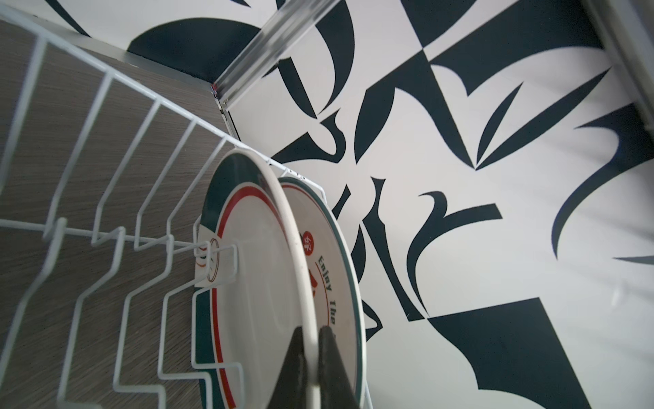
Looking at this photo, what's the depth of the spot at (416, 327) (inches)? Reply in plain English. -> From where the picture was taken, the spot at (416, 327) is about 14 inches away.
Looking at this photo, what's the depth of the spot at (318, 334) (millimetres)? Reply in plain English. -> Along the camera's viewing axis, the spot at (318, 334) is 84 millimetres out.
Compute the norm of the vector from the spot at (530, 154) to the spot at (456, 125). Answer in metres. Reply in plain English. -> Going straight from the spot at (530, 154) to the spot at (456, 125) covers 0.08 metres.
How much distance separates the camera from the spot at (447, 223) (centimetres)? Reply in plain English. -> Looking through the camera, the spot at (447, 223) is about 31 centimetres away.
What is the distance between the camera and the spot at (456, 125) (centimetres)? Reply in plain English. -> The distance between the lens and the spot at (456, 125) is 29 centimetres.
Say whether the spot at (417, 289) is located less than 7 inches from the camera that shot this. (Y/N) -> N
